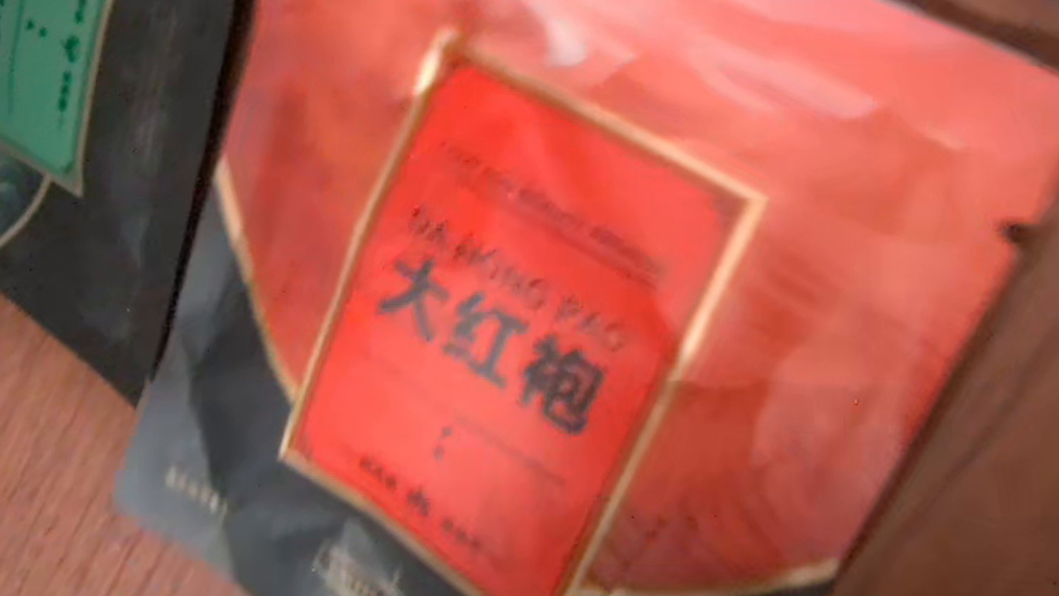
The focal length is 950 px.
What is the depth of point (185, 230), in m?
0.122
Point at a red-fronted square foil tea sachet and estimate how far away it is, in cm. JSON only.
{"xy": [633, 192], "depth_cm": 9.4}
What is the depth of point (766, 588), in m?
0.093
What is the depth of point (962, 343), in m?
0.083
